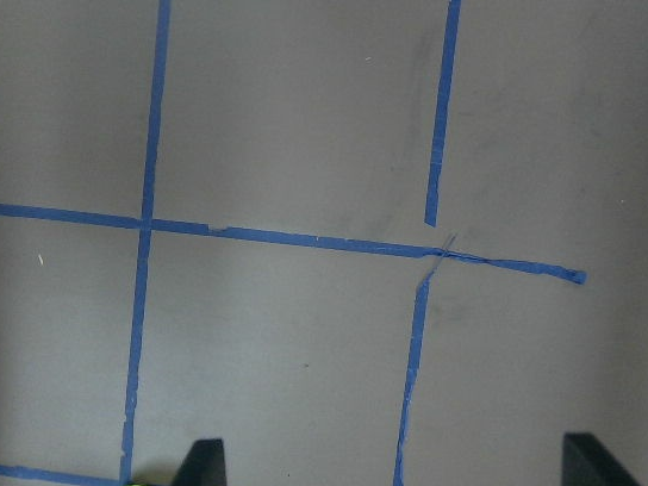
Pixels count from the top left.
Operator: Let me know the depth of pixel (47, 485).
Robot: Roughly 50.2 cm
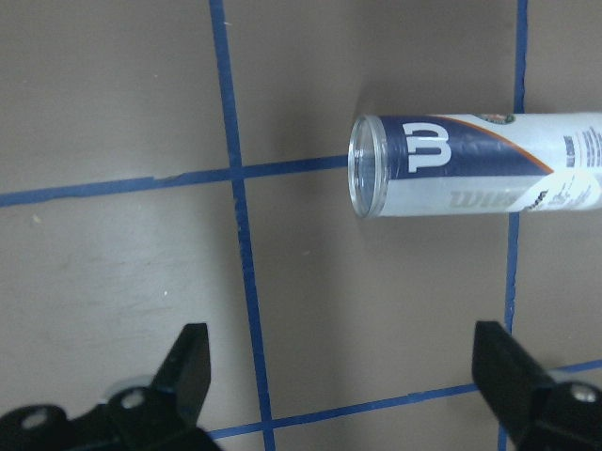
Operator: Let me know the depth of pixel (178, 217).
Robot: Roughly 34.7 cm
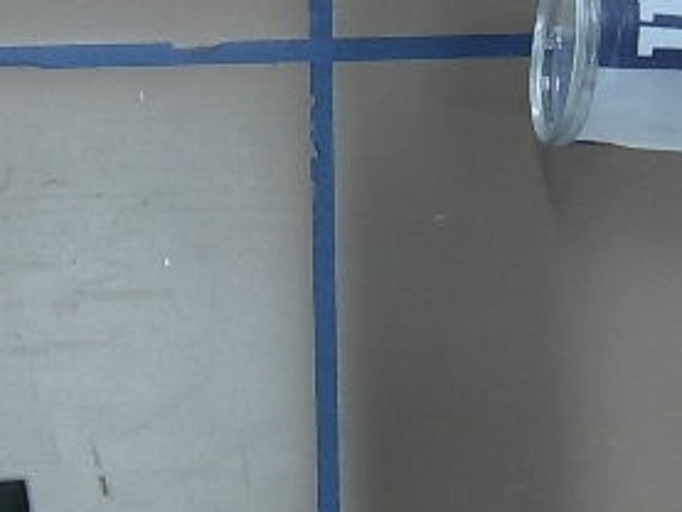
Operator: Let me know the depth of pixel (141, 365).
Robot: Roughly 50.5 cm
